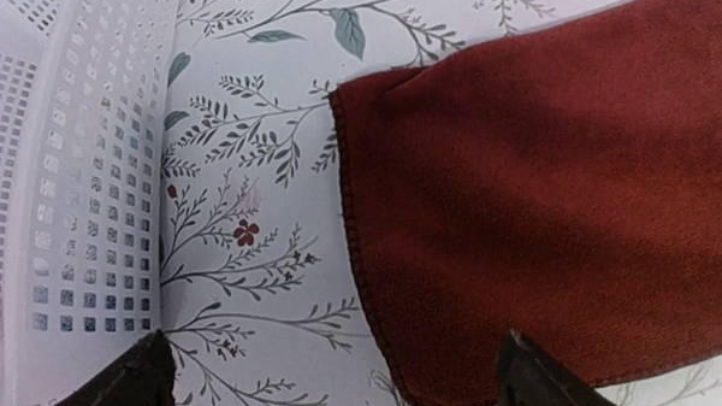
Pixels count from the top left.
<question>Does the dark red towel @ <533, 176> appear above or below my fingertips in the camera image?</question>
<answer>The dark red towel @ <533, 176> appears above the fingertips in the camera image.</answer>
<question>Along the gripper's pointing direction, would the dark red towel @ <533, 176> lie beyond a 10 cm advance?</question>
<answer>nope</answer>
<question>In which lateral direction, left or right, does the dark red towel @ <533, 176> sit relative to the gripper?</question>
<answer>Measured against the claw, the dark red towel @ <533, 176> lies right.</answer>
